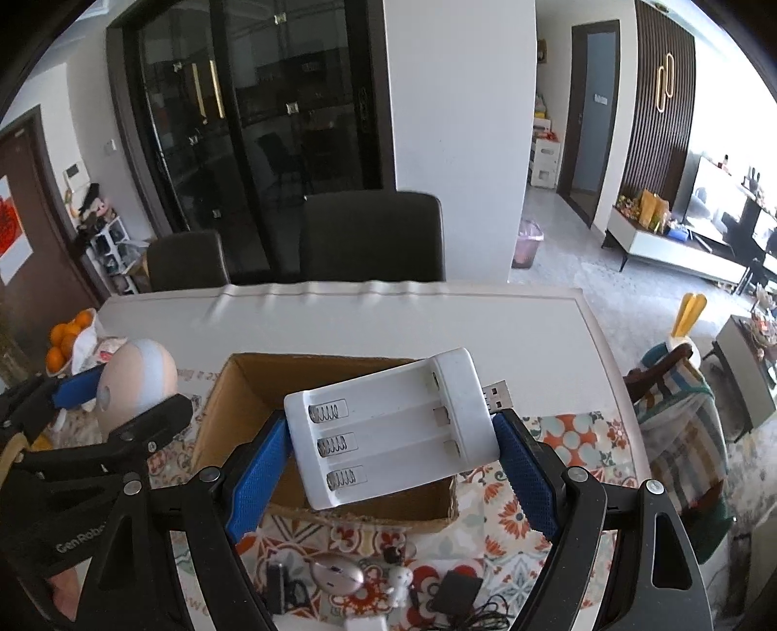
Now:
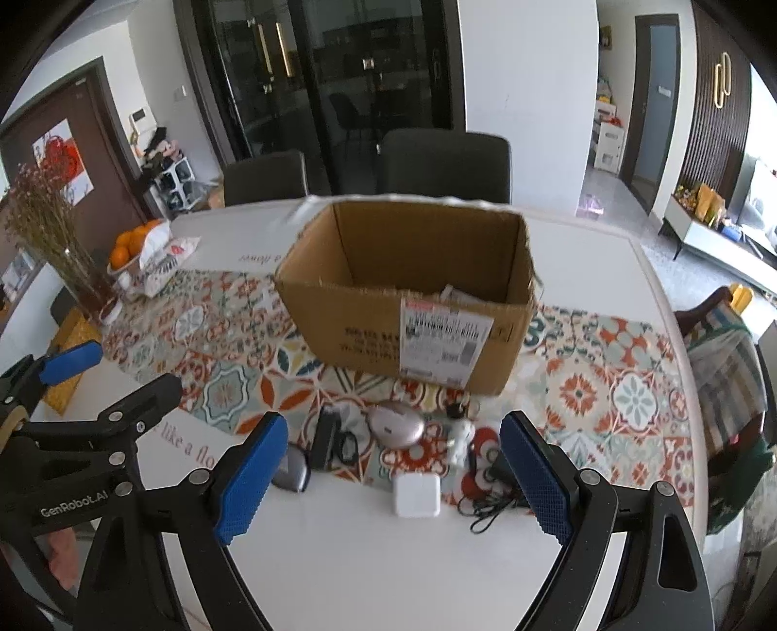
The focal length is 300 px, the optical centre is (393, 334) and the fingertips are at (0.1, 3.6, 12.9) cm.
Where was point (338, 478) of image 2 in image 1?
[296, 616]
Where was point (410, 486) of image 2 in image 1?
[359, 629]
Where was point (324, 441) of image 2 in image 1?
[276, 590]
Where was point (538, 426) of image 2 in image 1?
[476, 557]
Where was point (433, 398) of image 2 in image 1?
[370, 543]
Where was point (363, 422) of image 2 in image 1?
[308, 570]
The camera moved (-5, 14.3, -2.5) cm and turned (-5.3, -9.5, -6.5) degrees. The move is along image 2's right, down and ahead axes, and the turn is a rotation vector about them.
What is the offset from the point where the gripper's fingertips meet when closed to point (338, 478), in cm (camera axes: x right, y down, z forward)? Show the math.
In image 1: (296, 616)
Lens distortion: too large to triangulate
Estimated depth ≈ 29.3 cm
Right of the camera ≈ -5.9 cm
Down from the camera ≈ 15.5 cm
Offset = (right, down, depth) - fingertips = (-5.9, 15.5, 29.3) - (0.1, 3.6, 12.9) = (-6.0, 11.9, 16.4) cm
Between the fingers? no
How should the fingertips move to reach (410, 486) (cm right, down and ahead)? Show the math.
In image 1: (359, 629)
Lens distortion: too large to triangulate
Estimated depth ≈ 25.5 cm
Right of the camera ≈ 1.6 cm
Down from the camera ≈ 14.3 cm
Offset = (right, down, depth) - fingertips = (1.6, 14.3, 25.5) - (0.1, 3.6, 12.9) = (1.5, 10.7, 12.6) cm
Between the fingers? no
